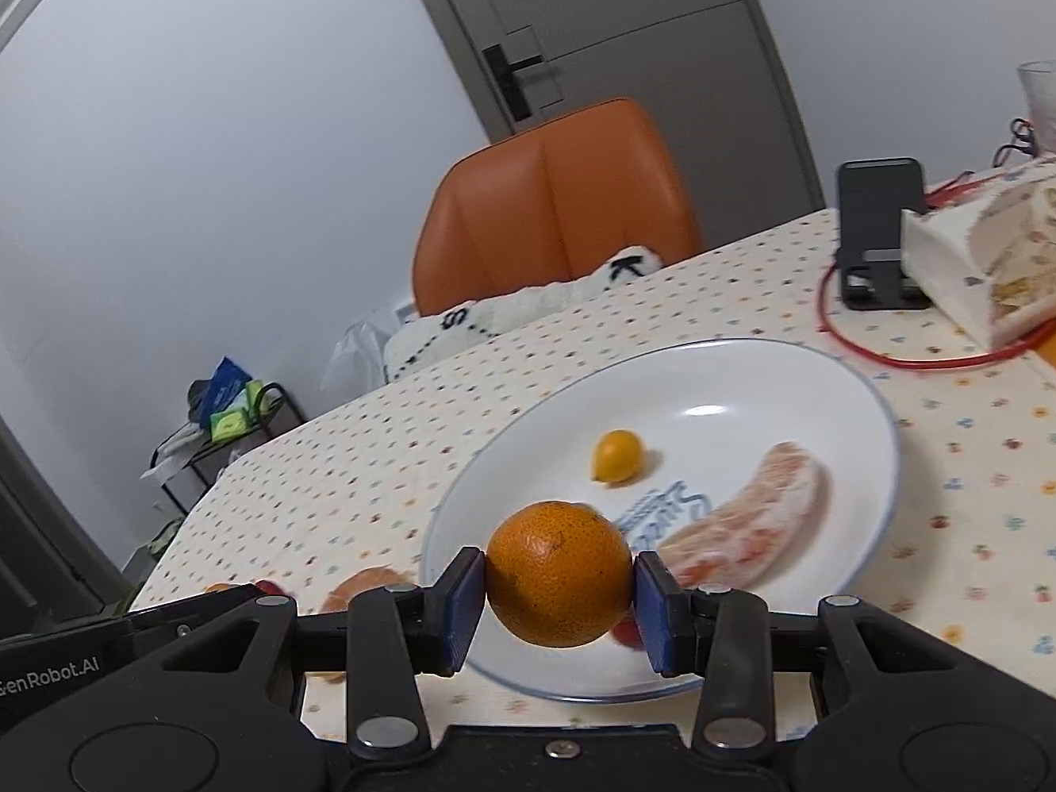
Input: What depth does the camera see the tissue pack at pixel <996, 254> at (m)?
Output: Approximately 0.226 metres
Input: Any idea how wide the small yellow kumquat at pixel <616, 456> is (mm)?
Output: Approximately 27 millimetres
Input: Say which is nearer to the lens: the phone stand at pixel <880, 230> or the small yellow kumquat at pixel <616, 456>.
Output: The small yellow kumquat
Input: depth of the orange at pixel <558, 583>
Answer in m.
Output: Approximately 0.127 metres
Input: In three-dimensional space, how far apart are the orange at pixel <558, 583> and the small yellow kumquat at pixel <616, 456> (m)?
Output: Approximately 0.165 metres
